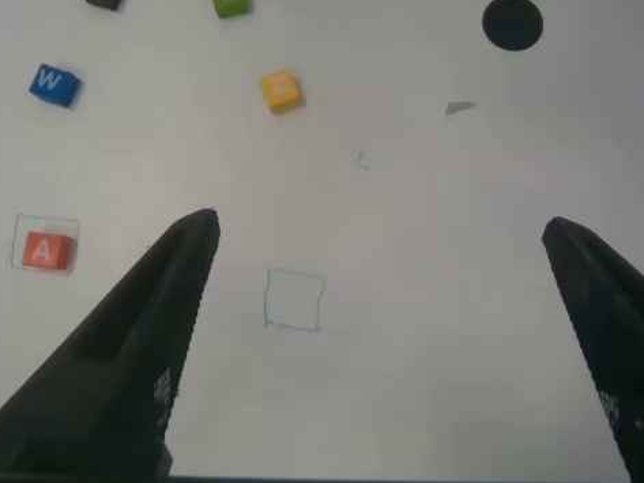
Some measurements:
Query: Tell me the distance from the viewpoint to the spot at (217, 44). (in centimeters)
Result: Approximately 42.9 centimetres
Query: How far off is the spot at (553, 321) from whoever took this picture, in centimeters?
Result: Approximately 37.6 centimetres
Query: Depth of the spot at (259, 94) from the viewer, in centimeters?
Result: Approximately 41.9 centimetres
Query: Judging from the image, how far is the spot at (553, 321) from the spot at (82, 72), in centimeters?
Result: Approximately 49.1 centimetres
